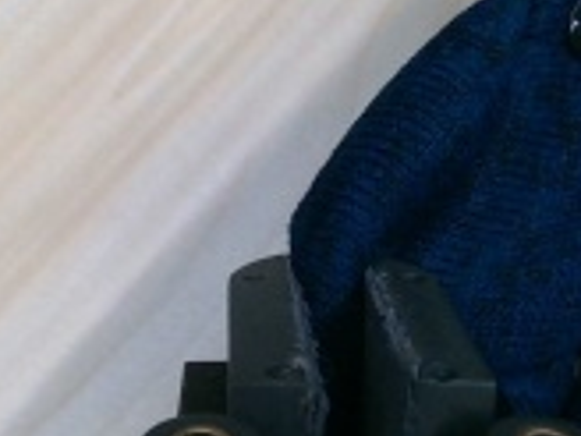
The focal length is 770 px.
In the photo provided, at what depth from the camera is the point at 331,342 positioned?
9.7cm

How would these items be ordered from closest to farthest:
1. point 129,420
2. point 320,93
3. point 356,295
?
point 356,295
point 129,420
point 320,93

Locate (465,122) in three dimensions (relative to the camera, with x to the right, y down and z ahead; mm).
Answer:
(22, -12, 98)

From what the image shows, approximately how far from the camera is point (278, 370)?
0.08 metres

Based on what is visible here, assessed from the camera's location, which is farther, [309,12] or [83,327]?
[309,12]

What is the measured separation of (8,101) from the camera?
24.5 centimetres

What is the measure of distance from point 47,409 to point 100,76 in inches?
4.26

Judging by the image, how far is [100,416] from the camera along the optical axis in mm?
202

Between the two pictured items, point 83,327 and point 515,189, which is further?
point 83,327

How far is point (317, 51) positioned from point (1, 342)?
0.436 ft

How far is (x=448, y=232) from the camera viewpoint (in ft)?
0.33

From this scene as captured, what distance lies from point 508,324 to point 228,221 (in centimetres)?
13.7

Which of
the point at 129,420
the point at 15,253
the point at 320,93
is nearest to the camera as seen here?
the point at 129,420

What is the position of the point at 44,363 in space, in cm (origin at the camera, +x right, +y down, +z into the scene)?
(-6.9, 4.1, 20.8)

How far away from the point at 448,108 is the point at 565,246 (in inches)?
0.92

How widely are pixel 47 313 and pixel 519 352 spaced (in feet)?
0.50

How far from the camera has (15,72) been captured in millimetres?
250

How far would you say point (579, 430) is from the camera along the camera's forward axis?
0.239ft

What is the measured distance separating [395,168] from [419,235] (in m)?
0.01

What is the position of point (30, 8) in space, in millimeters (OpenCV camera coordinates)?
(-89, -71, 261)

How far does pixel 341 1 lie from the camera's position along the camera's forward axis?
0.26m

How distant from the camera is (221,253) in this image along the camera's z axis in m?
0.22

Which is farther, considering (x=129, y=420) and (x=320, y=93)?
(x=320, y=93)
